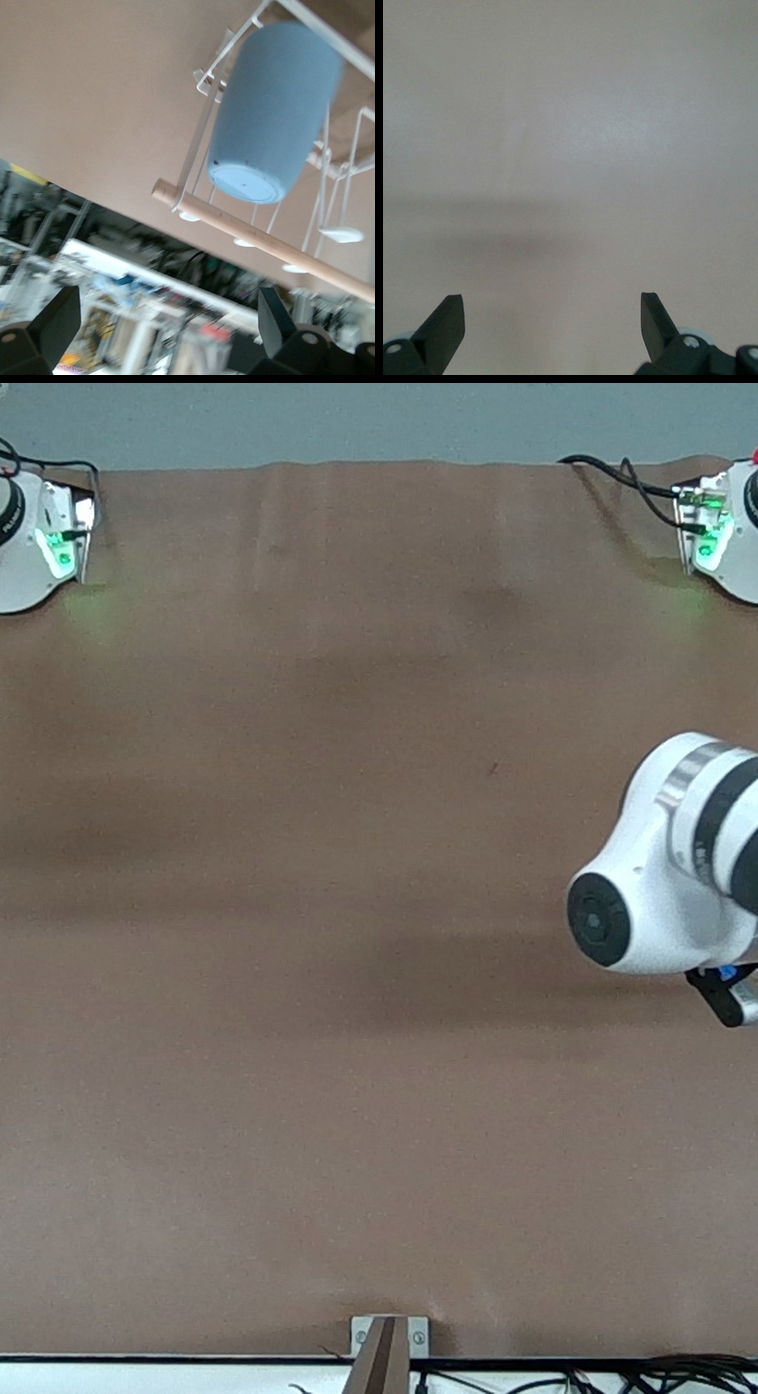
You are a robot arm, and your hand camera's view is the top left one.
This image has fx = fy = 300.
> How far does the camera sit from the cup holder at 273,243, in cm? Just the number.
24.2
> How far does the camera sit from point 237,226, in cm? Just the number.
23.0
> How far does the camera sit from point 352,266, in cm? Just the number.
70.8
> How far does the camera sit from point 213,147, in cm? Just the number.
19.5
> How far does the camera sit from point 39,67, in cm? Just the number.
42.1
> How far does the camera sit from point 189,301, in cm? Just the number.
238.0
